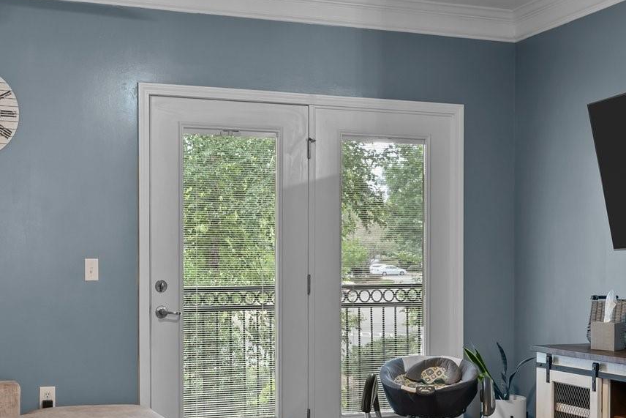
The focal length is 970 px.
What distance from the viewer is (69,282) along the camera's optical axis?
474cm

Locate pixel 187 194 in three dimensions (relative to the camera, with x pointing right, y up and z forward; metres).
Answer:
(-0.65, 0.07, 5.01)

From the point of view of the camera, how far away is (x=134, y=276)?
4866 mm

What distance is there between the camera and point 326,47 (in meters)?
5.36

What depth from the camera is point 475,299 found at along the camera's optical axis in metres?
5.62

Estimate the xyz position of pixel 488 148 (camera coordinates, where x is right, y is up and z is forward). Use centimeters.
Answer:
(101, 34, 573)

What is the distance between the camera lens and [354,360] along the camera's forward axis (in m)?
5.33

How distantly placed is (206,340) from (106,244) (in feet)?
2.37

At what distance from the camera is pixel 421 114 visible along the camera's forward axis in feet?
18.2

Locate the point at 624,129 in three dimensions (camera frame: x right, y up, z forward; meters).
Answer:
(1.36, 0.34, 4.34)

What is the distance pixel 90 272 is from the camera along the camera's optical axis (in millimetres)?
4776

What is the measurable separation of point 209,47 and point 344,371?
74.0 inches

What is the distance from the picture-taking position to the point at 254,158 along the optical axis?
17.0ft

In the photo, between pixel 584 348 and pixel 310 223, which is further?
pixel 310 223

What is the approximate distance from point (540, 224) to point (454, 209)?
485 mm

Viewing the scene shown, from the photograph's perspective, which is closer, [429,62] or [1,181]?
[1,181]

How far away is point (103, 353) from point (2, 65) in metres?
1.48

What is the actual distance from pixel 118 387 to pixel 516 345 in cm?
234

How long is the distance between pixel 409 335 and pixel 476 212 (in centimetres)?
82

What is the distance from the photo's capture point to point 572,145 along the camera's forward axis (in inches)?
208

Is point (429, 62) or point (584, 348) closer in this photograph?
point (584, 348)
